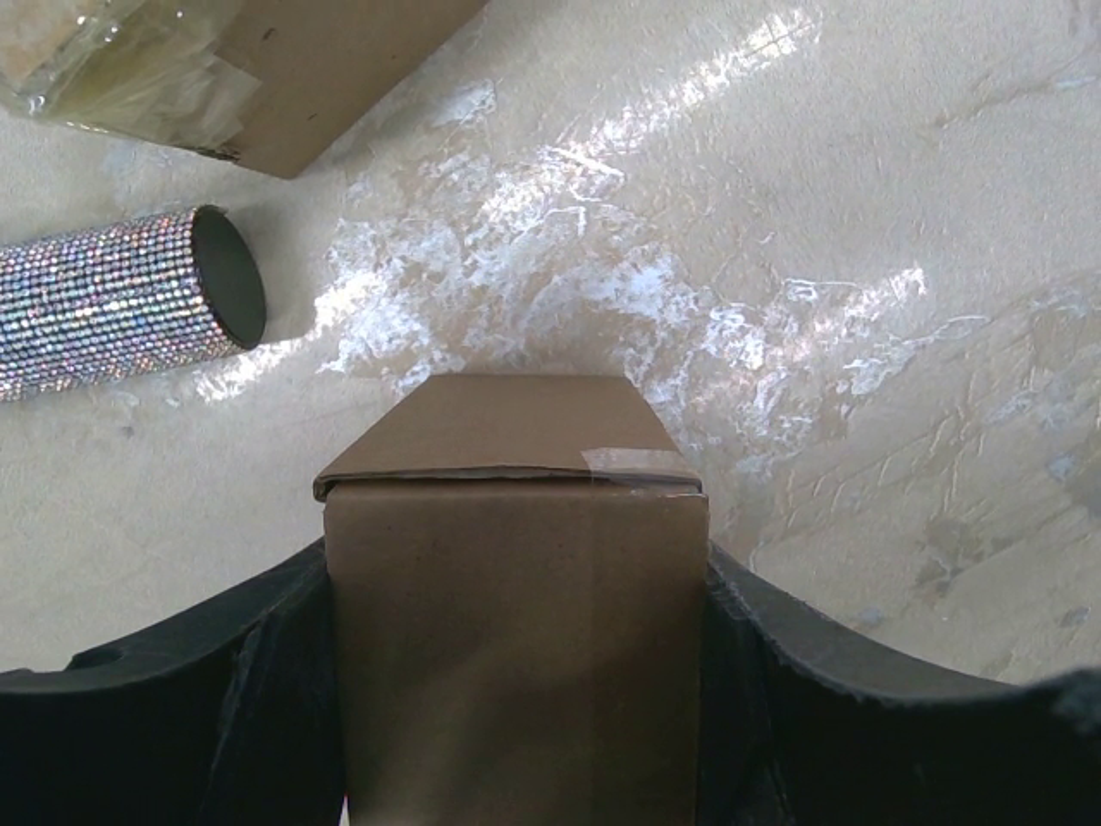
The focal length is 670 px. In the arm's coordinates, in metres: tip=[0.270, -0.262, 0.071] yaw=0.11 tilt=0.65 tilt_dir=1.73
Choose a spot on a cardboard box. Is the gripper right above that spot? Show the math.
Cardboard box: at (518, 517)
Going straight down, the gripper lands at: (524, 529)
Error right in the picture ≈ 0.002 m
Error up in the picture ≈ 0.018 m
Picture right, in the arm's axes = (cos(yaw), sin(yaw)) = (cos(0.11), sin(0.11)) = (0.994, 0.110)
Picture up, in the arm's axes = (-sin(yaw), cos(yaw)) = (-0.110, 0.994)
Move = error right · picture right + error up · picture up = 0.002 · (0.994, 0.110) + 0.018 · (-0.110, 0.994) = (0.000, 0.018) m
Target = tip + move = (0.270, -0.262) + (0.000, 0.018) = (0.270, -0.244) m
Distance to move = √(0.000² + 0.018²) = 0.018 m
Lined up (within 0.02 m)? 0.018 < 0.02, so yes
